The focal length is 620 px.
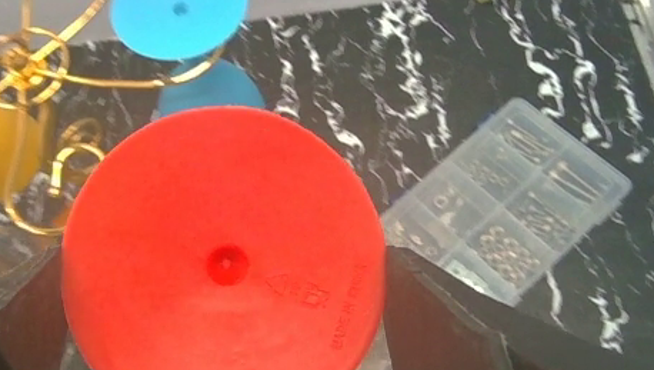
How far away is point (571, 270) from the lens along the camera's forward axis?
0.62 meters

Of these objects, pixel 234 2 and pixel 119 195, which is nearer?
pixel 119 195

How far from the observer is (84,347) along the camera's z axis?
0.423ft

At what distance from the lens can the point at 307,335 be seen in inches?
5.70

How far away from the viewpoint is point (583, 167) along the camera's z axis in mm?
617

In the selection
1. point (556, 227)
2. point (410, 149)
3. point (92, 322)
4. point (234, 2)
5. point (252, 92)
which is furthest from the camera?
point (410, 149)

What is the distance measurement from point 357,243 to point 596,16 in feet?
2.23

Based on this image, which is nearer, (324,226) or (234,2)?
(324,226)

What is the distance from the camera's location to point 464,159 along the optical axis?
0.62 meters

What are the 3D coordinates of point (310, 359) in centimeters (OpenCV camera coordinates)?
(-0.4, 4.0, 14.3)

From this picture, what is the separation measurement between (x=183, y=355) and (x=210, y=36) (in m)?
0.21

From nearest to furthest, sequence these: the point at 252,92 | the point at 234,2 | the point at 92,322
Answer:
the point at 92,322 → the point at 234,2 → the point at 252,92

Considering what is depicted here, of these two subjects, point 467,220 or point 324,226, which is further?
point 467,220

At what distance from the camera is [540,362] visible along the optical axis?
8.2 cm

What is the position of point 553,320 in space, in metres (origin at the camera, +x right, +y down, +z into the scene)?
(0.204, 0.124, 0.601)

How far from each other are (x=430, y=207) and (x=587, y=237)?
0.15m

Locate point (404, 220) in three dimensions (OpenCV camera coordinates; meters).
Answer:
(0.071, 0.034, 0.608)

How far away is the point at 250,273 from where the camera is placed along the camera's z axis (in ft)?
0.48

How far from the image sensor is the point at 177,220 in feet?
0.47

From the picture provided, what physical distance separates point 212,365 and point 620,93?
0.66 metres

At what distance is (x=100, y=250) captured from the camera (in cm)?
13.5

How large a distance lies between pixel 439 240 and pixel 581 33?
1.004ft

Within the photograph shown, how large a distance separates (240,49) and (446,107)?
24.6 cm
